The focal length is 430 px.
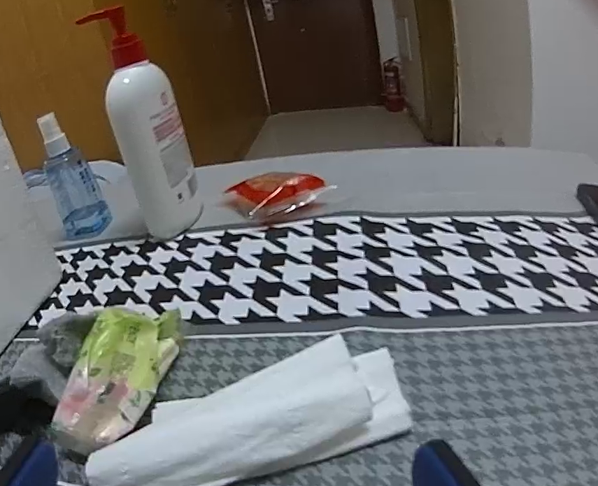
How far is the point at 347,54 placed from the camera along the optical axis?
3493 mm

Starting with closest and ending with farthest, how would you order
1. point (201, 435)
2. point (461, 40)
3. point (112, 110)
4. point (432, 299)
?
point (201, 435)
point (432, 299)
point (112, 110)
point (461, 40)

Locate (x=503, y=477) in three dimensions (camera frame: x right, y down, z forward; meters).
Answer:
(0.088, 0.089, 0.141)

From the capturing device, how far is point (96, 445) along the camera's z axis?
0.508ft

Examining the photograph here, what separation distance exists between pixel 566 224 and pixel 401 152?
0.657 feet

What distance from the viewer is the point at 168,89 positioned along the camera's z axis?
32.8 cm

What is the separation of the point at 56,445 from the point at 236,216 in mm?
238

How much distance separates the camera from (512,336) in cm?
20.8

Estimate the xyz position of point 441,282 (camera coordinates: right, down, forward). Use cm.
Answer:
(8.8, 2.2, 25.4)

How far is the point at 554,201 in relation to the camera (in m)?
0.33

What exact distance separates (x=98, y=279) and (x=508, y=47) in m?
1.39

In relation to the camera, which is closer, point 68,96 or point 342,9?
point 68,96

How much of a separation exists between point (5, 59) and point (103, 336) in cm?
156.5

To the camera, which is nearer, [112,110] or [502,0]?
[112,110]

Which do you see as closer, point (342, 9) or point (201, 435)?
point (201, 435)

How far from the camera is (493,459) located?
0.490ft

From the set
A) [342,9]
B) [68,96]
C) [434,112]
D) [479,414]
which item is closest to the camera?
[479,414]

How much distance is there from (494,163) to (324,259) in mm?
239

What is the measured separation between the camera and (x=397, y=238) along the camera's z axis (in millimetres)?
304

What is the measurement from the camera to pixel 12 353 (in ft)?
0.79

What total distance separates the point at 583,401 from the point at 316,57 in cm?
377.1

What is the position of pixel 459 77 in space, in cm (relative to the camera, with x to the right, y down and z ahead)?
(75.8, -78.9, 180.3)

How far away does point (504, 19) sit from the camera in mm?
1140
